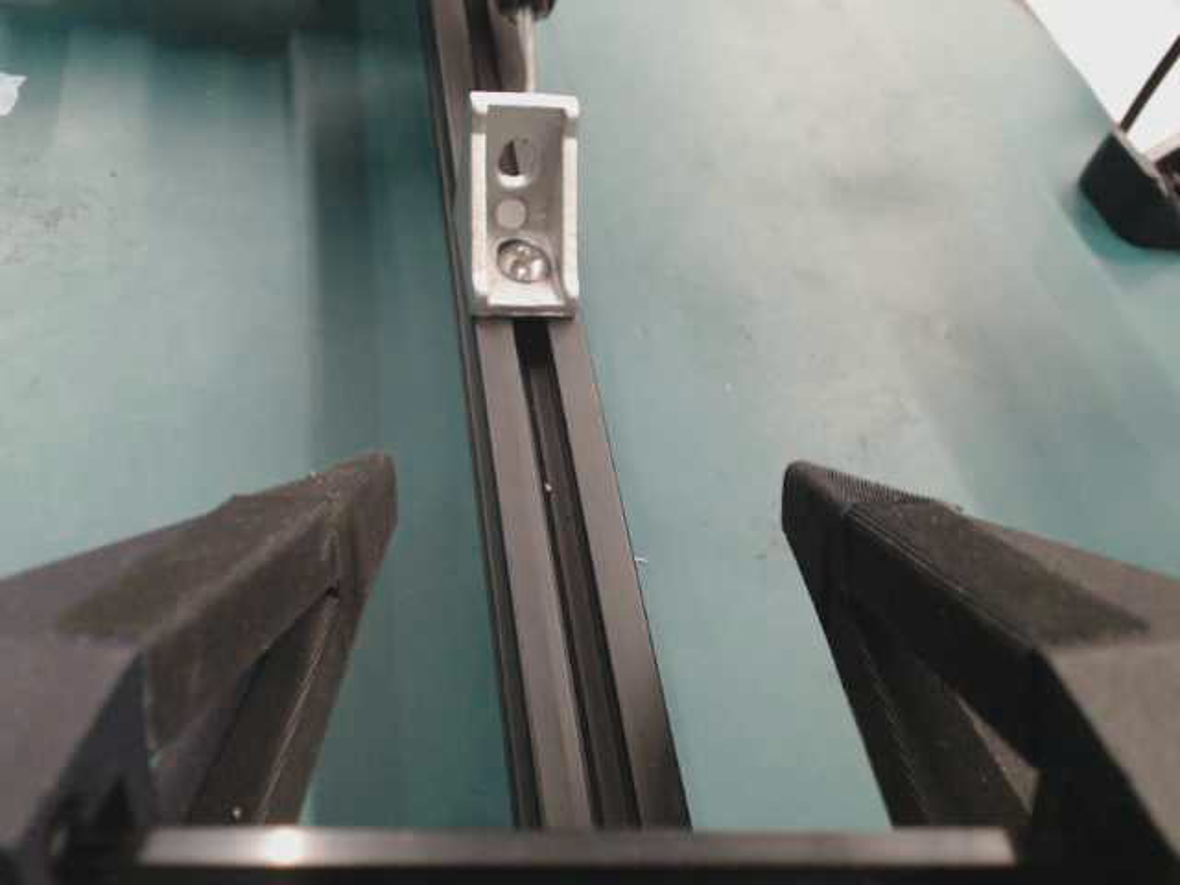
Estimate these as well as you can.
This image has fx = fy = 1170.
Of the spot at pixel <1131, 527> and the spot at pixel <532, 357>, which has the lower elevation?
the spot at pixel <1131, 527>

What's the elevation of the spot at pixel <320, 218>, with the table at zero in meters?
0.000 m

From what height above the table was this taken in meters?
0.175 m

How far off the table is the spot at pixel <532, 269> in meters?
0.040 m

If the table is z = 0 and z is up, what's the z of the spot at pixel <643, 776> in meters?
0.038 m

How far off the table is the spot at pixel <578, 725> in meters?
0.035 m

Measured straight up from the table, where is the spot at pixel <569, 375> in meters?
0.036 m

